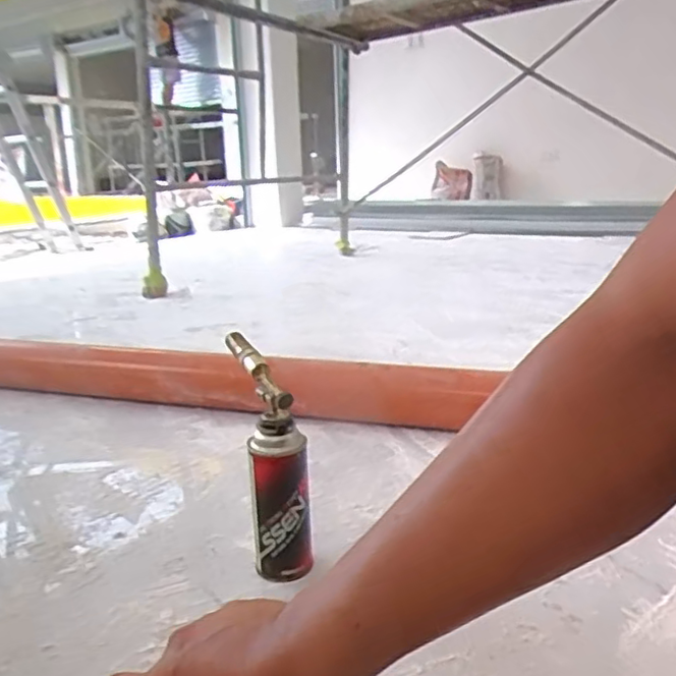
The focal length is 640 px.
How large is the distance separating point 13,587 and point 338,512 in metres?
0.401

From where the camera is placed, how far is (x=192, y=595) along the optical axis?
2.340ft

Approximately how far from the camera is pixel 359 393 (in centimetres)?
112.6

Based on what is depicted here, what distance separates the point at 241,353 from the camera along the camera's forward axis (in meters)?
0.747

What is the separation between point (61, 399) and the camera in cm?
138.6

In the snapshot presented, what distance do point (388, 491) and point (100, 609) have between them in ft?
1.300

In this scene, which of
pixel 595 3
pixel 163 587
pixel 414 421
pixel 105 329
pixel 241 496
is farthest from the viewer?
pixel 595 3

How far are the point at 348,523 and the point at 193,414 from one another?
1.652 feet

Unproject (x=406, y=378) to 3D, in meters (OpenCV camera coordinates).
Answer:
(0.119, 0.069, 1.100)

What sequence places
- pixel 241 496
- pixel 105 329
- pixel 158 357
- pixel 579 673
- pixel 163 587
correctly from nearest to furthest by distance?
pixel 579 673
pixel 163 587
pixel 241 496
pixel 158 357
pixel 105 329

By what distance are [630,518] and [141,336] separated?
6.140 ft

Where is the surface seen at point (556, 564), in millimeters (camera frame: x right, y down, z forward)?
(102, 106, 298)

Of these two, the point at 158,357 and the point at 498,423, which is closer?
the point at 498,423

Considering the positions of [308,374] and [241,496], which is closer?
[241,496]

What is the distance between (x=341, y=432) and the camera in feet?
3.681

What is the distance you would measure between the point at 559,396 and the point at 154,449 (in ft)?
3.134

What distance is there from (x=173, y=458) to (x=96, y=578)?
321 mm

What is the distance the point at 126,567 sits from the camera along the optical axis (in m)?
0.773

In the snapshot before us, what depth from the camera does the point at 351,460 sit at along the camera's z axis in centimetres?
101.7

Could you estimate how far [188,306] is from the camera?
2.236 meters

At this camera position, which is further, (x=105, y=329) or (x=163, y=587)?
(x=105, y=329)

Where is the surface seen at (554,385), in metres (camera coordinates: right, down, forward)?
(0.097, 0.021, 0.287)

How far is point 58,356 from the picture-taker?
140.3 centimetres
